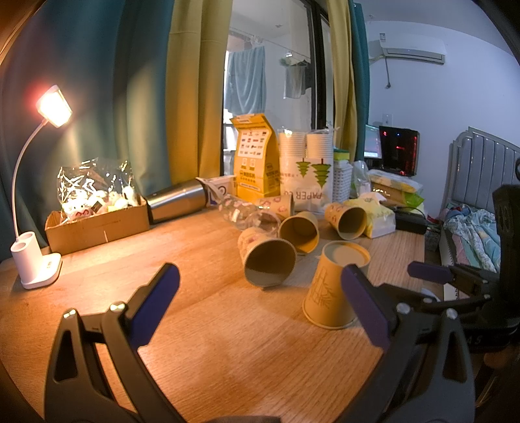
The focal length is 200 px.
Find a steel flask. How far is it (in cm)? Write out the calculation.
Position in the image: (176, 204)
Endpoints: (172, 186), (182, 216)
Size in pixels = √((182 - 172)² + (216 - 186)²) = 32 px
Physical size ≈ 8.0 cm
Depth = focal length · physical size / size in pixels = 200 · 8.0 / 32 = 50.0 cm
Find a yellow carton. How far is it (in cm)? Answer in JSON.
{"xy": [254, 162], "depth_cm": 53.5}
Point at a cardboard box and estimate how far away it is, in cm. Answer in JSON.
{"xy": [97, 221], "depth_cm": 31.1}
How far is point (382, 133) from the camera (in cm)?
166.2
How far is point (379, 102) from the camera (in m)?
1.695
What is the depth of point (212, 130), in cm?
52.5
